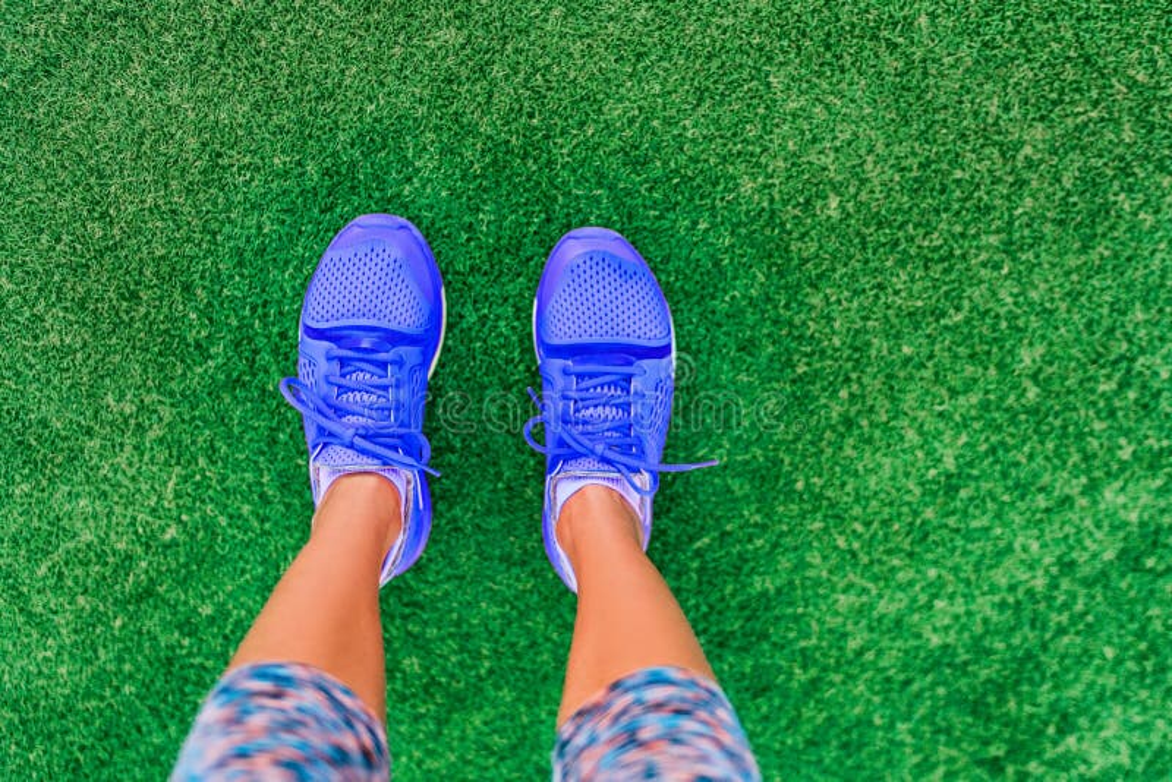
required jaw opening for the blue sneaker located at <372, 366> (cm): 11.0
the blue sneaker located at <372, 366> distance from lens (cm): 64.1
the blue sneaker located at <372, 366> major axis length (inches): 10.4
